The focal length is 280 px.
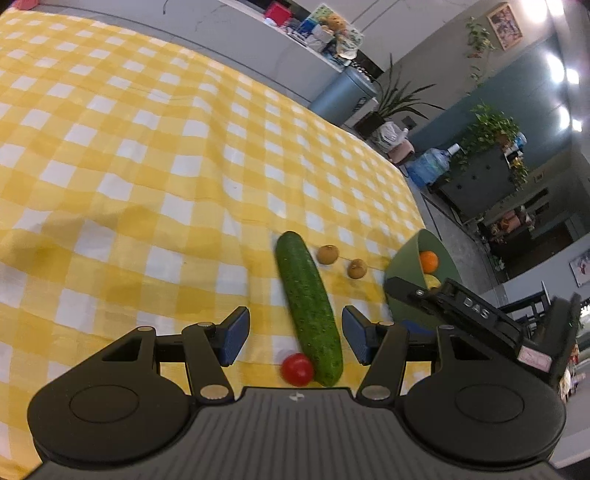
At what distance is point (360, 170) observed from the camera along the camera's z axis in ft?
1.768

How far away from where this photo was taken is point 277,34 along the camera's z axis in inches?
47.46

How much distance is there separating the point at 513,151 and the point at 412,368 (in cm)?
334.3

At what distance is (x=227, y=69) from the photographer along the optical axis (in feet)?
1.353

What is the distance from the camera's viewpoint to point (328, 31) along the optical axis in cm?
132.3

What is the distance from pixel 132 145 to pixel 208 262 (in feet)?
0.473

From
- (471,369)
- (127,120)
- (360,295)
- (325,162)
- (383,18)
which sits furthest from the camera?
(383,18)

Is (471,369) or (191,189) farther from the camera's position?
(191,189)

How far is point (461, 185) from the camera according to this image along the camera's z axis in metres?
2.571

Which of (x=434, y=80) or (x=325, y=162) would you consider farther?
(x=434, y=80)

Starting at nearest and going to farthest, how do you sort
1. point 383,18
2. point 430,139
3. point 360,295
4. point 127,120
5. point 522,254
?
1. point 127,120
2. point 360,295
3. point 383,18
4. point 430,139
5. point 522,254

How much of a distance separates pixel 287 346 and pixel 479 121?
9.339 ft

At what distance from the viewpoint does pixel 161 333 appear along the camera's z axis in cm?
17.5

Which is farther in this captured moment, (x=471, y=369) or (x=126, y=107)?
(x=126, y=107)

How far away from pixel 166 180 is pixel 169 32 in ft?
4.882

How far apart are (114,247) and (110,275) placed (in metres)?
0.023

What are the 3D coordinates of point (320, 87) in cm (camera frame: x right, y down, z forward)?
(15.1, -100.6, 154.1)

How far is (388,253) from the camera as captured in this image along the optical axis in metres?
0.449

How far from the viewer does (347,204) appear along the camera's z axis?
1.429 feet

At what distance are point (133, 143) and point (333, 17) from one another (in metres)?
1.758

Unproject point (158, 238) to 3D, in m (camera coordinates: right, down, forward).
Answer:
(-0.113, -0.006, 0.205)

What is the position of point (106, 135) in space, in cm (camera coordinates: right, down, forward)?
(-18.8, -10.9, 20.9)

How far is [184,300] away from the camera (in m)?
0.199
